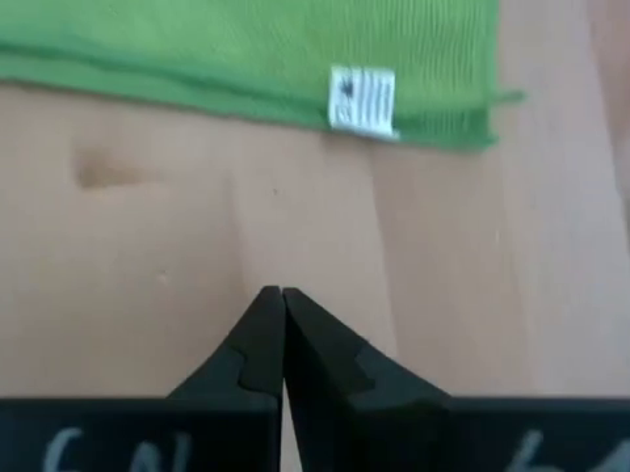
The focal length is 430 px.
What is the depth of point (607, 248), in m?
0.144
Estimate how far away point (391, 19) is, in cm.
13.8
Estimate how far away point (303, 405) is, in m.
0.081
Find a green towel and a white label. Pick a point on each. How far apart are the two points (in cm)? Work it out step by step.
Green towel: at (221, 57), depth ≈ 13.0 cm
White label: at (361, 93), depth ≈ 13.1 cm
Gap across the image ≈ 4.5 cm
Depth gap = 13.1 − 13.0 = 0.1 cm
Straight-line distance = √(gap across the image² + depth gap²) = √(4.5² + 0.1²) = 4.5 cm
